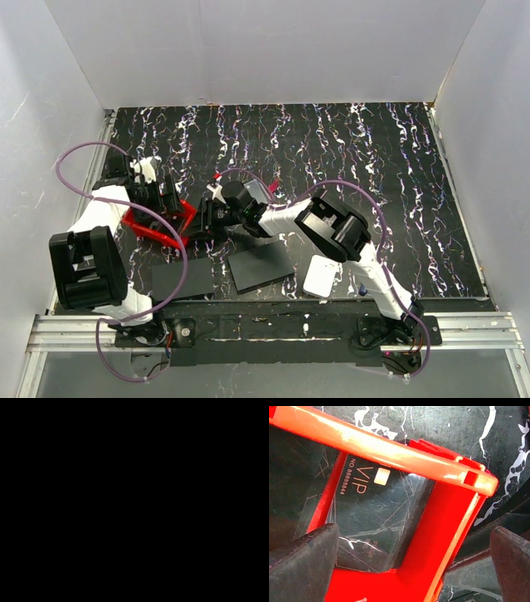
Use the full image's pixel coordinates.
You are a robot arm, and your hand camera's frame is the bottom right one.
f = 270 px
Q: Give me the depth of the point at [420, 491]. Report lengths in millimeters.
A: Looks like 206 mm.
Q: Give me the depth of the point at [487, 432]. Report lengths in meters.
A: Close to 0.209 m.
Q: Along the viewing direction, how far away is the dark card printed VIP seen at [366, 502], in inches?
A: I'd say 7.7 in.
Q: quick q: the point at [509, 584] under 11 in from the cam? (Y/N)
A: Y
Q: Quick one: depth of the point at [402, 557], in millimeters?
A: Maybe 222 mm.
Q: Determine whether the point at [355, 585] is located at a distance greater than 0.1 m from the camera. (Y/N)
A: Y
